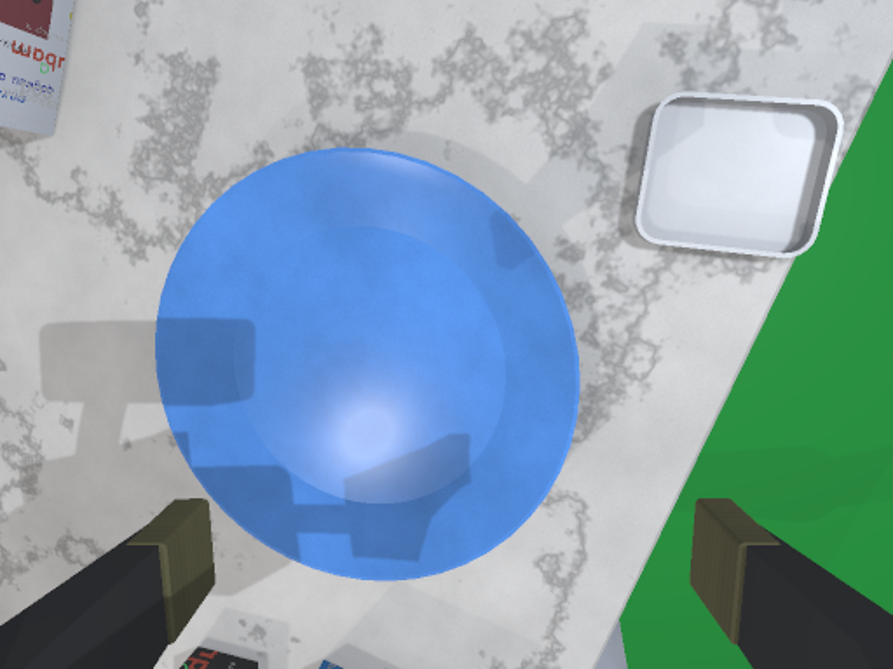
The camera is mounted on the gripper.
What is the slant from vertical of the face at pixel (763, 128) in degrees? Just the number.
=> 90
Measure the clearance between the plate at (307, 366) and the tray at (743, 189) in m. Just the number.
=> 0.038
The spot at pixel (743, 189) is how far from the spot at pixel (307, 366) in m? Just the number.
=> 0.199
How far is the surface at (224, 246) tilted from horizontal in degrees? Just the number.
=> 27
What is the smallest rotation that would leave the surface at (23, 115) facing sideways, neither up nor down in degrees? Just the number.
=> 0
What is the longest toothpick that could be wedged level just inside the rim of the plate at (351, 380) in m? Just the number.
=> 0.190
